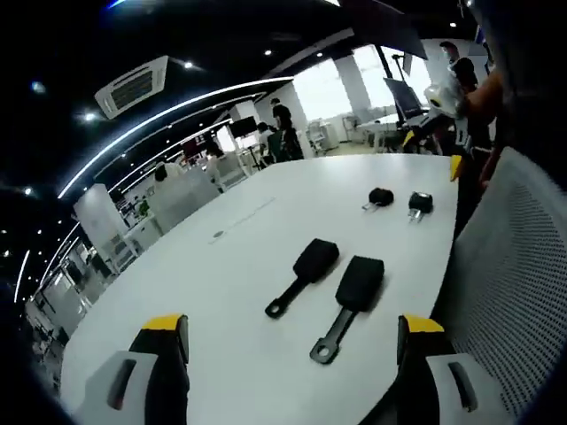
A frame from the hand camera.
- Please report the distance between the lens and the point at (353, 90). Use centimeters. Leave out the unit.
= 361.9
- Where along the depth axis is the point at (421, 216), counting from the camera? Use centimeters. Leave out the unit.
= 34.2
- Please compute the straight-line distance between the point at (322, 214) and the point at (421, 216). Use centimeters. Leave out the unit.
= 24.3
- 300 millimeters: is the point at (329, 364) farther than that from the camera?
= no
